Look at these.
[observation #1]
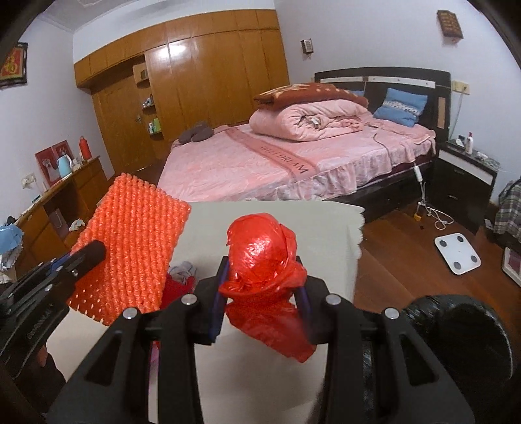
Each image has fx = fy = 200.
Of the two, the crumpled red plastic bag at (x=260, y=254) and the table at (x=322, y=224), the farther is the table.
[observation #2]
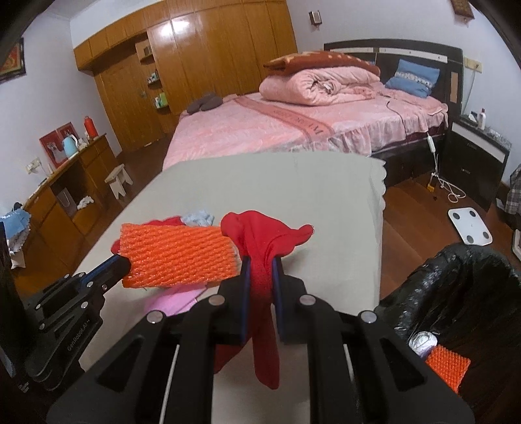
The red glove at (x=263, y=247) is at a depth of 11.9 centimeters.
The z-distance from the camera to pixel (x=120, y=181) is 174.3 centimeters.
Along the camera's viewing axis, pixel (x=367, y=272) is 20.7 centimeters out.
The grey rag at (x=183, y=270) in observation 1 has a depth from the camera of 30.2 centimeters.
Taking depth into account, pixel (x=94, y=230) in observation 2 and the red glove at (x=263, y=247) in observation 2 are 194.0 centimeters apart.
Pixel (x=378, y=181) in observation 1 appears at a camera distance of 97.4 centimeters.
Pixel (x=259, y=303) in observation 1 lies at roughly 9.4 centimeters from the camera.
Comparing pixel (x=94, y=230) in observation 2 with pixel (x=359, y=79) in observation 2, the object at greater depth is pixel (x=94, y=230) in observation 2.
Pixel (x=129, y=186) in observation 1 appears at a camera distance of 16.6 centimeters.
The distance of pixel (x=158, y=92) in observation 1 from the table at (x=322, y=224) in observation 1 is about 323.5 centimeters.
